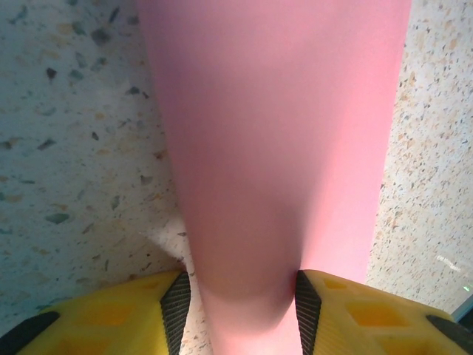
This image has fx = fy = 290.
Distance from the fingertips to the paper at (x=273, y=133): 5cm.
